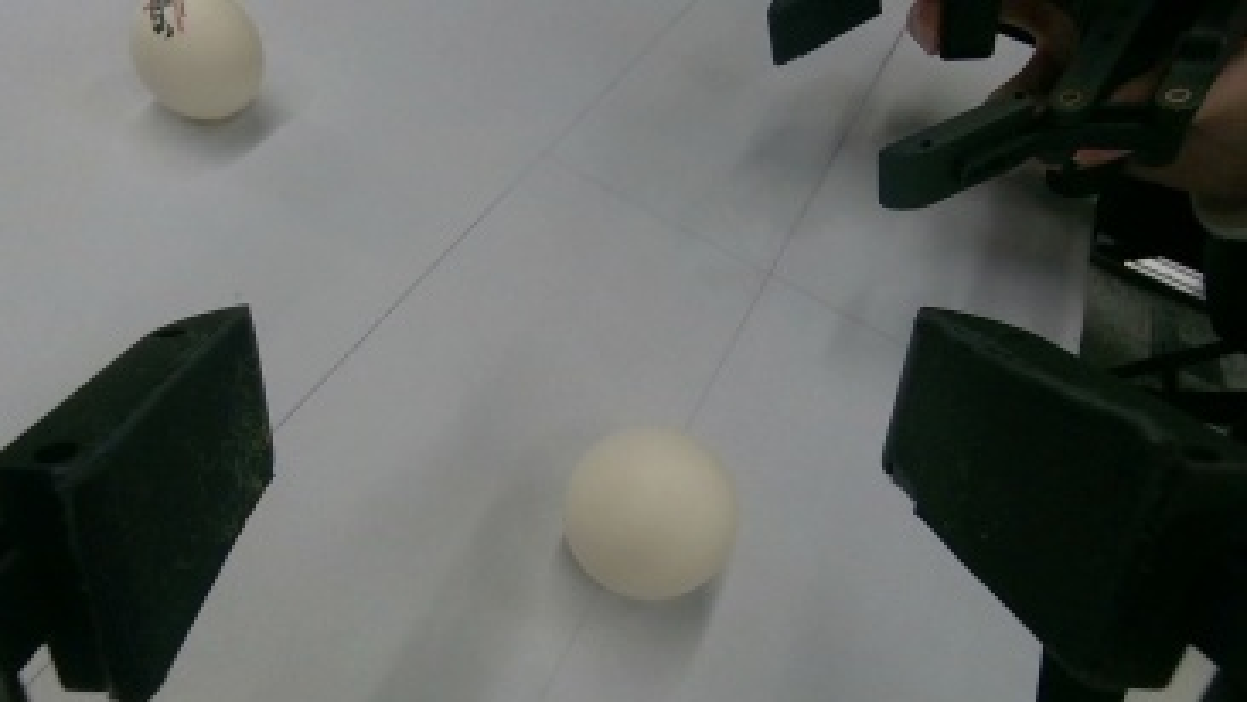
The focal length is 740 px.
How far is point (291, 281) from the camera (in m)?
0.219
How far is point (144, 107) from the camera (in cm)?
24.8
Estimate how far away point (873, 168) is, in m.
0.306
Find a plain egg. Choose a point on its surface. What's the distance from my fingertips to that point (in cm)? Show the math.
Where the fingertips would meet: pixel (563, 376), depth ≈ 10.8 cm
Plain egg: pixel (652, 516), depth ≈ 15.8 cm
Ahead = object depth − fingertip depth = 15.8 − 10.8 = 5.0 cm
Right of the fingertips ≈ 2.1 cm
Down from the fingertips ≈ 2.7 cm
Distance = √(ahead² + right² + down²) = √(5.0² + 2.1² + 2.7²) = 6.1 cm
